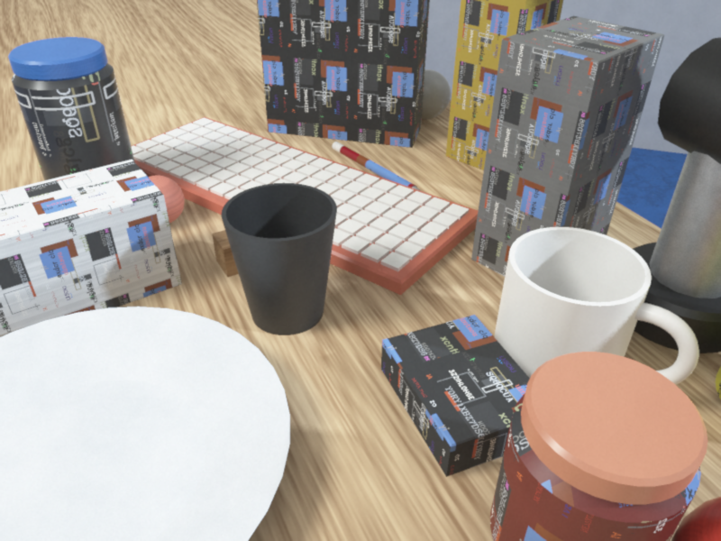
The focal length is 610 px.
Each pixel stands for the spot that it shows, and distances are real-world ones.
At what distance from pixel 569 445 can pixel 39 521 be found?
0.839ft

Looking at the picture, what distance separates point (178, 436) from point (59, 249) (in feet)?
0.498

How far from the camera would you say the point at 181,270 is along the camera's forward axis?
48.2 cm

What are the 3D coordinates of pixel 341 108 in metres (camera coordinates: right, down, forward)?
(-0.021, -0.176, 0.665)

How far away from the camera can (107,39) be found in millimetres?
1006

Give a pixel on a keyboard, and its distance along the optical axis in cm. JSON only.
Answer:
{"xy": [369, 206], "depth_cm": 53.2}

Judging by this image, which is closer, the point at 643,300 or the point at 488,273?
the point at 643,300

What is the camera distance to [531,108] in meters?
0.400

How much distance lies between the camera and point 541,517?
0.813 feet

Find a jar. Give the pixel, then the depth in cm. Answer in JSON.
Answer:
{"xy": [70, 105], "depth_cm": 47.7}

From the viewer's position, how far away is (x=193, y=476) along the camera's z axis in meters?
0.324

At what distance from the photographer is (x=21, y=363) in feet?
1.234

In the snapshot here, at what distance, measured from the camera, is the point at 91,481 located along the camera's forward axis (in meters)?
0.321

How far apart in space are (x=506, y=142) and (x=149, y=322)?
272 mm

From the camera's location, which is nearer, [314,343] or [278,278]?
[278,278]

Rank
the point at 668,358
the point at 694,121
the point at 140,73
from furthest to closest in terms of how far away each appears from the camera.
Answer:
the point at 140,73
the point at 668,358
the point at 694,121

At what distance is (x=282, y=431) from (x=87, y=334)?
0.518 feet

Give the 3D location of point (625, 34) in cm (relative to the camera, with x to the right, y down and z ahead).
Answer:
(17.5, -15.6, 40.4)

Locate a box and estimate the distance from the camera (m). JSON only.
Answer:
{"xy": [561, 130], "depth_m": 0.391}

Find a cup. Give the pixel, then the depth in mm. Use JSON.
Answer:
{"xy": [282, 264], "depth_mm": 376}

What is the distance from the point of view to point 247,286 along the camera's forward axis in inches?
15.80
